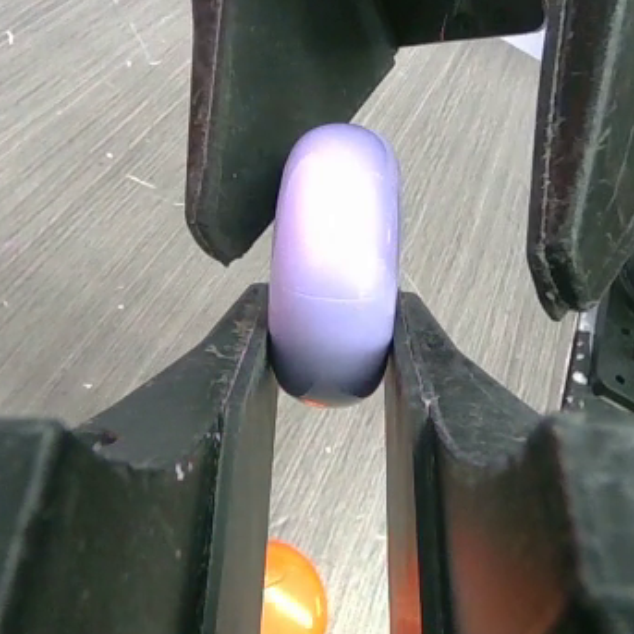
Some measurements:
Question: Please determine how far apart the orange disc @ x=291, y=614 and the lavender earbud @ x=337, y=231 are. (in inches) No need to be exact.
Answer: About 8 inches

Question: real length of the lavender earbud, in inches? No need to be exact.
Answer: About 2 inches

Question: What is the depth value of the orange disc, in inches? No need to be exact.
Answer: About 10 inches

Question: More than 1.8 inches wide: is that true of the lavender earbud? Reply YES or NO.
Answer: NO

